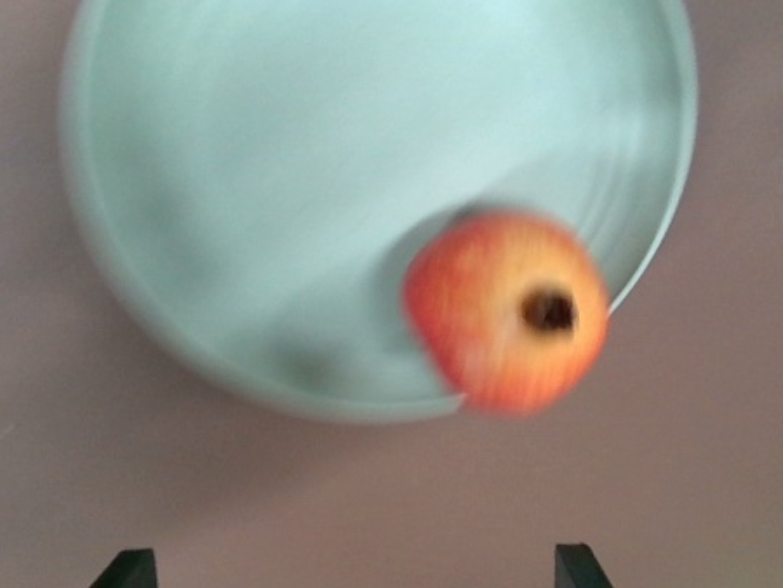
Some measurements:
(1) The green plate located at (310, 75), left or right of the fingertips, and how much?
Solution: The left/right displacement of the green plate relative to the tool tip is 0.8 inches left.
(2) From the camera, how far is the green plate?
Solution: The distance between the camera and the green plate comes out to 9.7 inches.
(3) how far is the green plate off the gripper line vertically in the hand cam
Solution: In the wrist camera image, the vertical offset of the green plate from the gripper's pointing line is 5.3 inches up.
